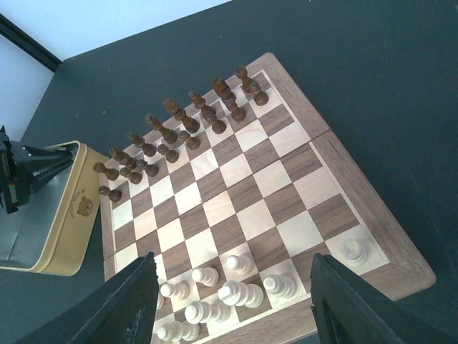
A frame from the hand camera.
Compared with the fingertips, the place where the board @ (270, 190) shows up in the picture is higher.
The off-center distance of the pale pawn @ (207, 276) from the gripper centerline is 0.8 inches to the left.
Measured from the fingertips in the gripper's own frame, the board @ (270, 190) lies 1.4 inches to the right, 2.3 inches down and 6.3 inches forward.
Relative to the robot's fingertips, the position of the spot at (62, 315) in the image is lower.
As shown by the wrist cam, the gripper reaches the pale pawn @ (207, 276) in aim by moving down.
